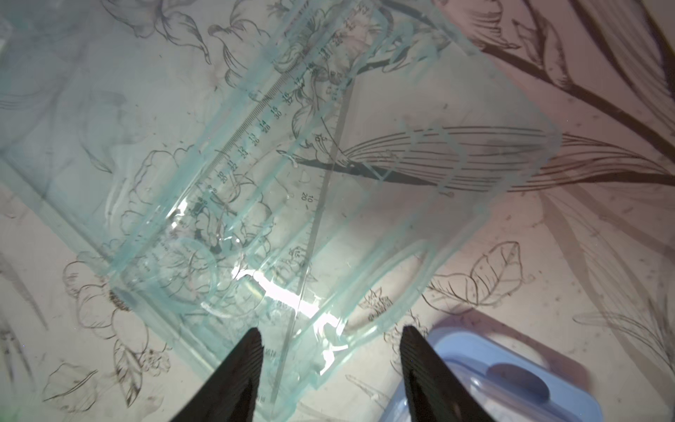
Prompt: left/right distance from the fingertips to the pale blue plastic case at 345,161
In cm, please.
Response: 0.8 centimetres right

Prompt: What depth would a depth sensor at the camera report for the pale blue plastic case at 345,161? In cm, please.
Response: 14.7 centimetres

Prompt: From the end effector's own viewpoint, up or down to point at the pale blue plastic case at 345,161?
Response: Up

